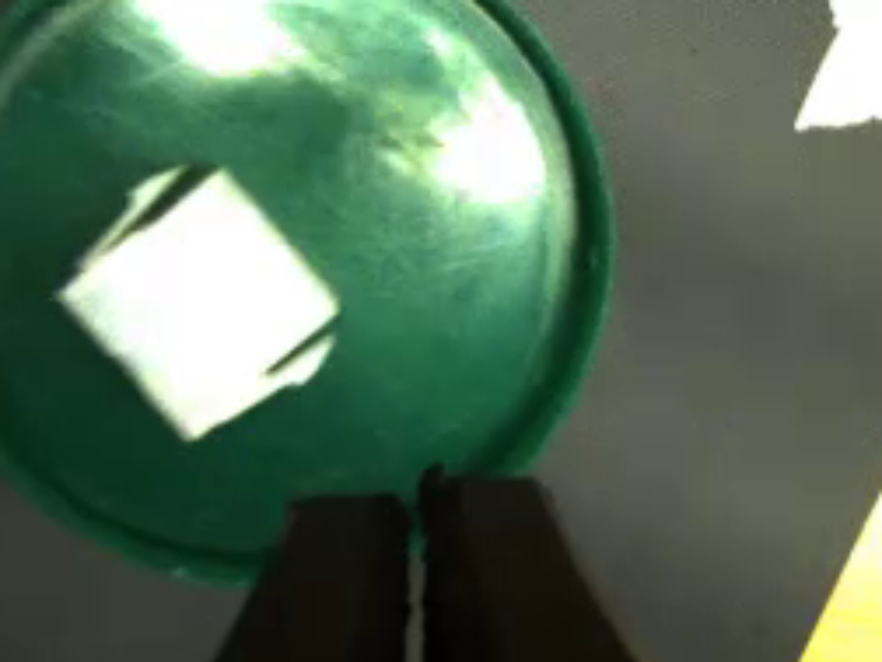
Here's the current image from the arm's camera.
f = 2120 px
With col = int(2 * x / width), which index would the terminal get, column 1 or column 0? column 0
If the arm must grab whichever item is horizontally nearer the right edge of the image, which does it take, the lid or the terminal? the lid
